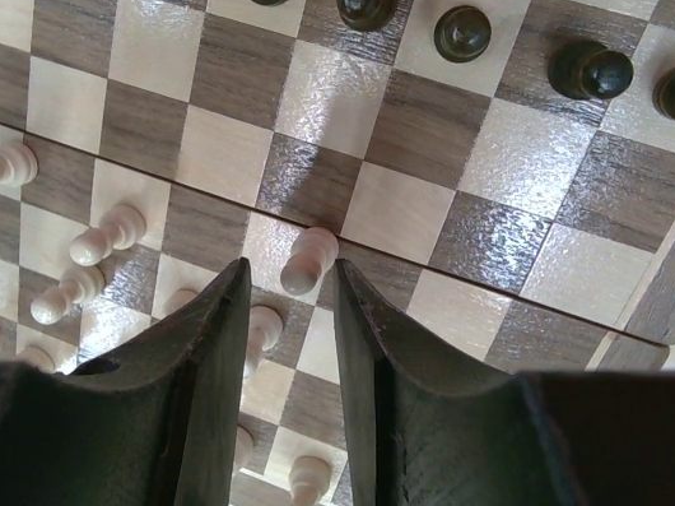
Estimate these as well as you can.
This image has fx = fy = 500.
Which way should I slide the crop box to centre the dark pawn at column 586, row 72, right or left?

right

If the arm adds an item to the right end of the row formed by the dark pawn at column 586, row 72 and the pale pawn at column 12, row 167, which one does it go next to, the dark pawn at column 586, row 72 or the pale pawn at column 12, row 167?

the dark pawn

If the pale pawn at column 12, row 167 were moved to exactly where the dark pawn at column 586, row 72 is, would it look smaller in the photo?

no

